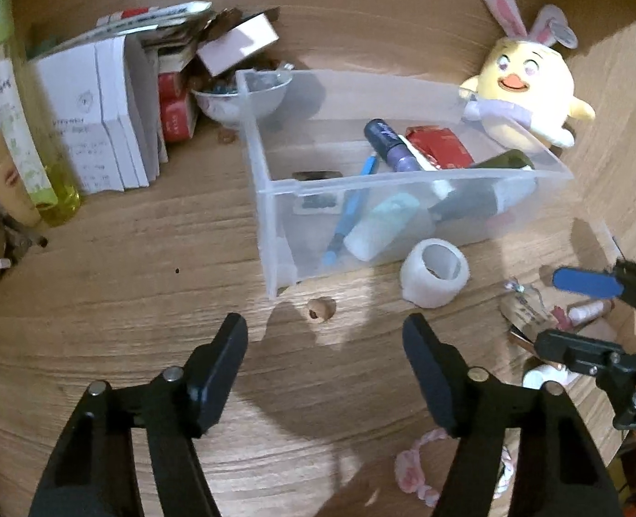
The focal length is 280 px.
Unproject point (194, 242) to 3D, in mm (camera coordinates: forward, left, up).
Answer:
(177, 83, 10)

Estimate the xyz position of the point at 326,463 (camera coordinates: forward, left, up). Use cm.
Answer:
(10.7, -0.3, -9.6)

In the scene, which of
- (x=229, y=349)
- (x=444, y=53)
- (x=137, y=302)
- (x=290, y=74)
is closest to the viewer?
(x=229, y=349)

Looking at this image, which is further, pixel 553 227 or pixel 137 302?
pixel 553 227

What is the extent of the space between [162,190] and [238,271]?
11.2 cm

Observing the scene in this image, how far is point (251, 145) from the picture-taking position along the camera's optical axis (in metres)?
0.12

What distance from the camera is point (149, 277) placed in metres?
0.16

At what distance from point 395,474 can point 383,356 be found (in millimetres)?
65

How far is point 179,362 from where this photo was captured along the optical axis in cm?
12.9

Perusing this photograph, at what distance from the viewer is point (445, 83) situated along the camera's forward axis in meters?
0.35

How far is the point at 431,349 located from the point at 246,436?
0.306ft

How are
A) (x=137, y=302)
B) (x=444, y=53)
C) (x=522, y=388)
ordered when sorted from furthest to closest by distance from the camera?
(x=444, y=53) → (x=137, y=302) → (x=522, y=388)

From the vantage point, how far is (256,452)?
0.352 ft

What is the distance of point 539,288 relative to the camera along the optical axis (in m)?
0.18

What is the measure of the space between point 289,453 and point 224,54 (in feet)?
0.99

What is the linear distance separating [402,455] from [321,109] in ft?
0.87

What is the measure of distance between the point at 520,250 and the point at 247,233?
224 millimetres

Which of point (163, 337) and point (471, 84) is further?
point (471, 84)

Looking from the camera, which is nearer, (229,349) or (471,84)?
(229,349)

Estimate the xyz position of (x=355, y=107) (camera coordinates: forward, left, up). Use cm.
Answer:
(23.9, -3.5, 14.3)

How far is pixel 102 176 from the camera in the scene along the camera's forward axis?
0.18m

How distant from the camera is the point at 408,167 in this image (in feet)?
0.71

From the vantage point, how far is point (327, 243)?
0.454 feet
